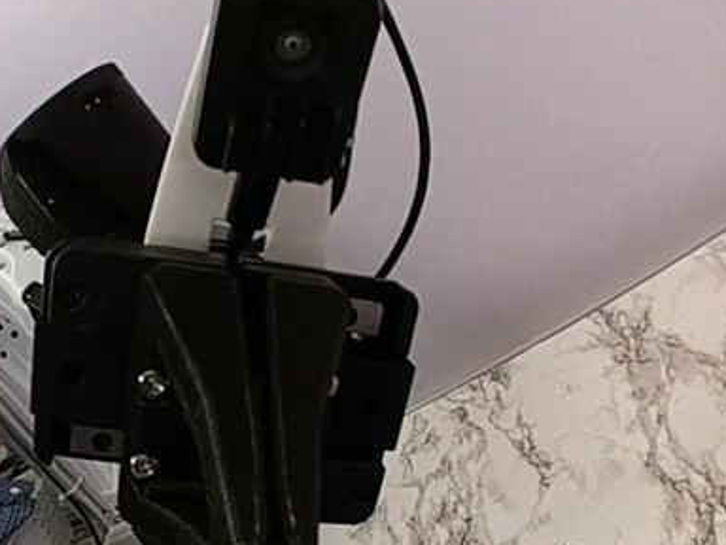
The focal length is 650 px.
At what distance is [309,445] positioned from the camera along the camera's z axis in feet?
0.368

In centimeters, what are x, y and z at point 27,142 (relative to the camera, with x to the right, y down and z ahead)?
(-11.6, -4.8, 20.5)

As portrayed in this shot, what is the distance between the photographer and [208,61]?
0.437 ft

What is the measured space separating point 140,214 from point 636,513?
36.7cm

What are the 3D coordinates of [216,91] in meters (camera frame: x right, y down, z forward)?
(-0.031, -0.040, 0.137)

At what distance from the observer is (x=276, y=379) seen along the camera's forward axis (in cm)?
12.2

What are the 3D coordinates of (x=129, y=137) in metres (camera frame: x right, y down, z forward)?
(-0.081, -0.049, 0.217)

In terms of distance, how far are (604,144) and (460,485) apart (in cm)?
37.4

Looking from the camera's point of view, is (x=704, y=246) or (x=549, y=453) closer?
(x=549, y=453)

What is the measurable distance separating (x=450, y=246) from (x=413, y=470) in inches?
9.09

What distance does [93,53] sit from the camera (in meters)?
0.574

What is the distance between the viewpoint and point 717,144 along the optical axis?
2.153 ft

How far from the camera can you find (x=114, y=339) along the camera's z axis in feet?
0.500

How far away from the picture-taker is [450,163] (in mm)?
642

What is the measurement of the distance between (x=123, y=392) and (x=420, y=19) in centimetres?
52.5

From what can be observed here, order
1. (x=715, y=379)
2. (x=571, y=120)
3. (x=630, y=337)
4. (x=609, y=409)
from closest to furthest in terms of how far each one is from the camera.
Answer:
1. (x=715, y=379)
2. (x=609, y=409)
3. (x=630, y=337)
4. (x=571, y=120)

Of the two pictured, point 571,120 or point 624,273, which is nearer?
point 571,120

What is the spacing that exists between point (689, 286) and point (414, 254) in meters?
0.277

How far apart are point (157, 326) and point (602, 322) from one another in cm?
53.9

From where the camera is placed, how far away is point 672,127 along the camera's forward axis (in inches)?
25.43

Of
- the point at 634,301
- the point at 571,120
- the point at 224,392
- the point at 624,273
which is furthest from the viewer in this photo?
the point at 624,273

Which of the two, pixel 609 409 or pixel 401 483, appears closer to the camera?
pixel 609 409

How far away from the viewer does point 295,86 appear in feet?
0.454
